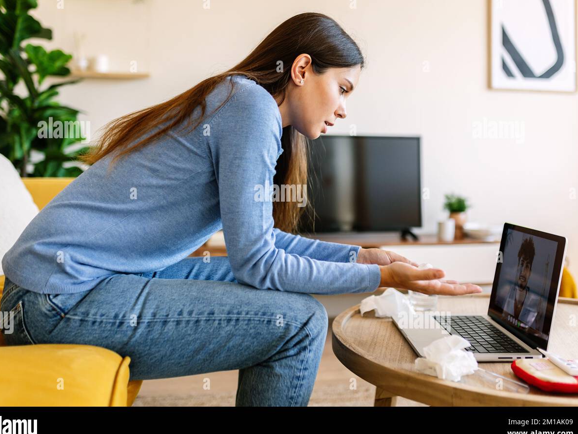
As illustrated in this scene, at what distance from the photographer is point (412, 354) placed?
97cm

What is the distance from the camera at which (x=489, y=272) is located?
3.04m

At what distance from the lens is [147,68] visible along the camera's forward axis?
3.05 meters

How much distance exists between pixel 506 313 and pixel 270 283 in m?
0.53

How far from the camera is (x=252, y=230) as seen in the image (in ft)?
3.02

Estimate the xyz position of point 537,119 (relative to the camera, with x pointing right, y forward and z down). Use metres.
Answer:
(1.64, 3.50, -0.65)

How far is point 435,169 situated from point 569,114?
3.38 feet

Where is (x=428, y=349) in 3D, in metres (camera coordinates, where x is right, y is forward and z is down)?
(0.23, 0.88, 0.22)

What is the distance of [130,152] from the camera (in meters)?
0.98

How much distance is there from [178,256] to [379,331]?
46 centimetres

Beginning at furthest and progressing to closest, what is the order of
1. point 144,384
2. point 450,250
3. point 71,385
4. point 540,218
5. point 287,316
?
point 540,218
point 450,250
point 144,384
point 287,316
point 71,385

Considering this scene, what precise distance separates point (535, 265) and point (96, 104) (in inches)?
105

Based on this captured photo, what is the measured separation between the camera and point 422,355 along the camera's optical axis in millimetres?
934

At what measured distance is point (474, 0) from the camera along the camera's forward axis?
11.1 feet

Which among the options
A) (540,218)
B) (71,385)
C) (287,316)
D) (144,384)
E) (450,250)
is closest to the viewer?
(71,385)

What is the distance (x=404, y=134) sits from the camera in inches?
131

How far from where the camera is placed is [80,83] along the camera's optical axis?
299 centimetres

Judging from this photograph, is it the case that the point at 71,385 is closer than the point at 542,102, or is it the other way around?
the point at 71,385

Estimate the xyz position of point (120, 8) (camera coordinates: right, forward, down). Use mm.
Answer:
(-973, 3007, -1201)

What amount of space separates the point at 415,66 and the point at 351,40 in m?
2.35

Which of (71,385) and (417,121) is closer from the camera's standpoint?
(71,385)

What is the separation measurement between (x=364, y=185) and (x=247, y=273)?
2274 millimetres
